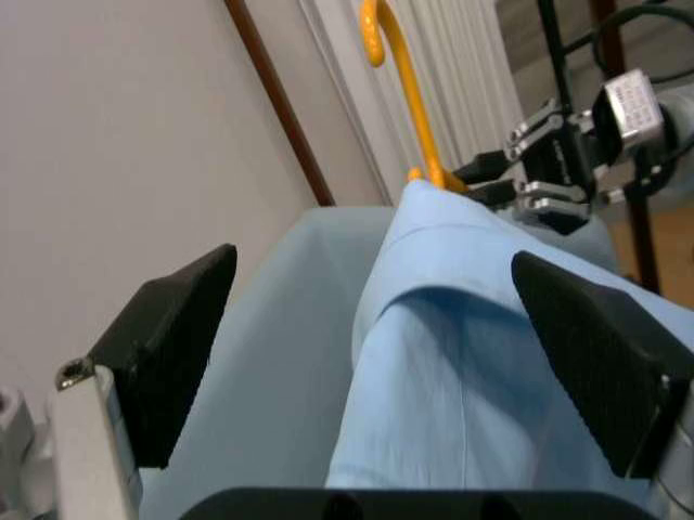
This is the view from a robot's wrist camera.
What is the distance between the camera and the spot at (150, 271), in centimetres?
67.4 cm.
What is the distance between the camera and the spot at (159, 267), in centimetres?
69.0 cm.
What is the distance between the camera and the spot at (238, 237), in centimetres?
85.0 cm.
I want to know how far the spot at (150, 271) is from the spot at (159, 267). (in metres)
0.020 m.
